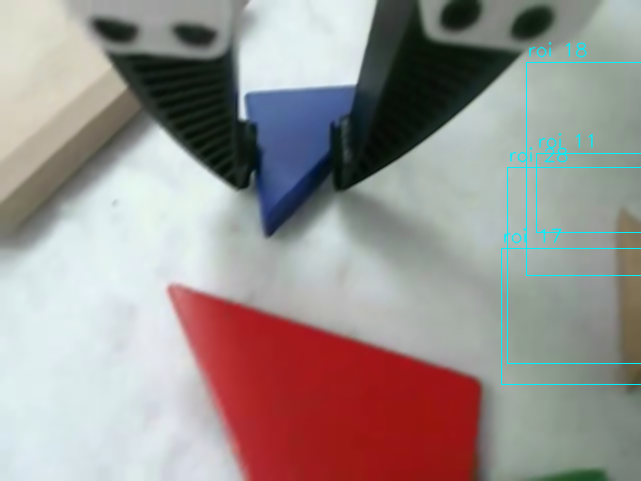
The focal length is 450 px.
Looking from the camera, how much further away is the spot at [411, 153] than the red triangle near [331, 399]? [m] 0.045 meters.
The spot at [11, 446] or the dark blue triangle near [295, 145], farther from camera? The dark blue triangle near [295, 145].
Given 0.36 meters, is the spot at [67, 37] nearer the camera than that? Yep.
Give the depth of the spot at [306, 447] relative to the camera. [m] 0.097 meters.
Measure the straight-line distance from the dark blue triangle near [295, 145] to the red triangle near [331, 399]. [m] 0.072 meters.
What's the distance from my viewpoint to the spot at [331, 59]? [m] 0.169 meters.
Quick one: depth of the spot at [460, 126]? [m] 0.155 meters.
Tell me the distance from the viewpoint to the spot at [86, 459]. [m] 0.095 meters.
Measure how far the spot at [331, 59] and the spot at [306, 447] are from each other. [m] 0.134 meters.
